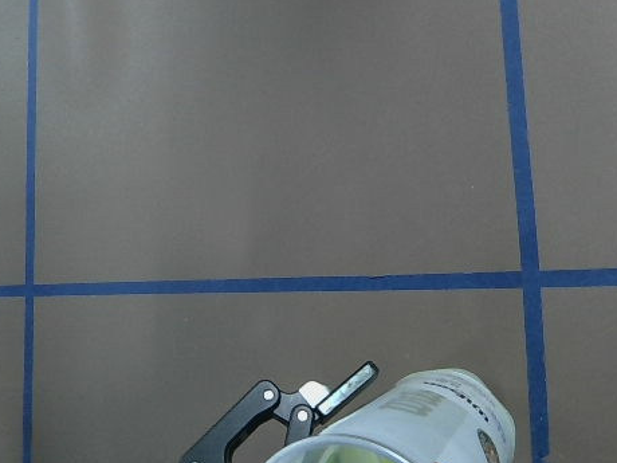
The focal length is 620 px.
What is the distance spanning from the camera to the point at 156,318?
471 millimetres

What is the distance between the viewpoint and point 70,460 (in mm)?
494

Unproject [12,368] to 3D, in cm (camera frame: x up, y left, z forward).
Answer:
(-11.9, 25.6, 52.5)

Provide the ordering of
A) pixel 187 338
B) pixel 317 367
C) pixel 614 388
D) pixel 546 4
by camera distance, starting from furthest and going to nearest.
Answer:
pixel 187 338 > pixel 317 367 > pixel 546 4 > pixel 614 388

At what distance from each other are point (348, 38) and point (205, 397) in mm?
275

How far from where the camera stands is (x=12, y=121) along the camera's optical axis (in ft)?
1.784

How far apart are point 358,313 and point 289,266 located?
0.059 meters

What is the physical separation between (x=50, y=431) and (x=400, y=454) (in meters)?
0.409

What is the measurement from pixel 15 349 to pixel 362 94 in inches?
14.37

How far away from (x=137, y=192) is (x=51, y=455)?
23.0 centimetres

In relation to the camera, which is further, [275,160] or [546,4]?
[275,160]

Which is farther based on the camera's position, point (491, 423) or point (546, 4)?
point (546, 4)

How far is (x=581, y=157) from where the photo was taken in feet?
1.203

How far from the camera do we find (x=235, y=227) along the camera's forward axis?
0.451m

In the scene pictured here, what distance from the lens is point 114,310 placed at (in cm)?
48.7

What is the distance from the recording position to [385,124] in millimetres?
413

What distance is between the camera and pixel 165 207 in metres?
0.475

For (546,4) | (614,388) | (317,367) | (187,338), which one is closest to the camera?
(614,388)

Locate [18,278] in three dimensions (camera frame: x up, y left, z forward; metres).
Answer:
(-0.041, 0.253, 0.529)

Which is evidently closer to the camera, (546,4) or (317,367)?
(546,4)

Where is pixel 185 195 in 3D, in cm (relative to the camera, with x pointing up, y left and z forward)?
(2.8, 9.4, 46.8)

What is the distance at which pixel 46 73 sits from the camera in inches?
20.93

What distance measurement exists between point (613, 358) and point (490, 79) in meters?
0.179
